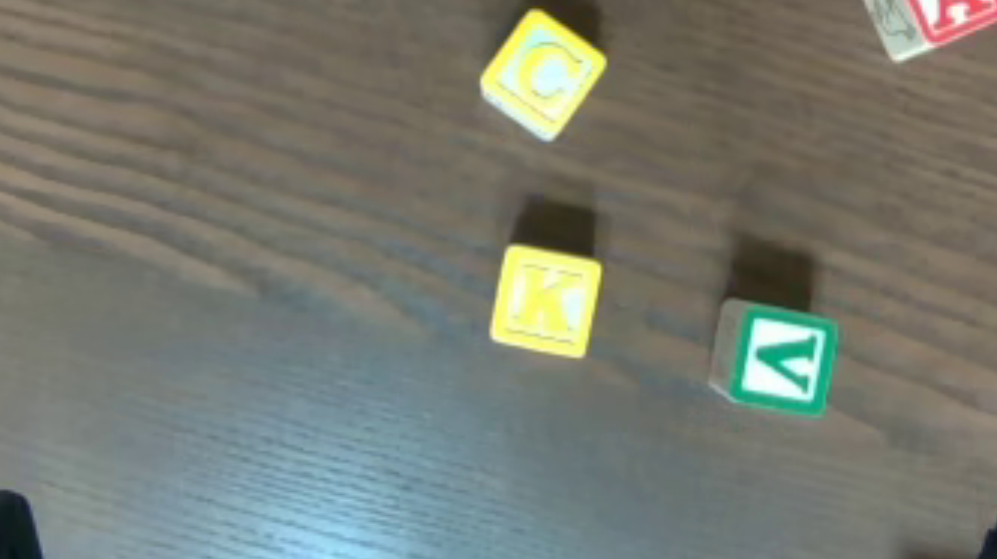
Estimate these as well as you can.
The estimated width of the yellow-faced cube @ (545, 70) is 1.2 in.
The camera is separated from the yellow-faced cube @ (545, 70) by 12.0 in.
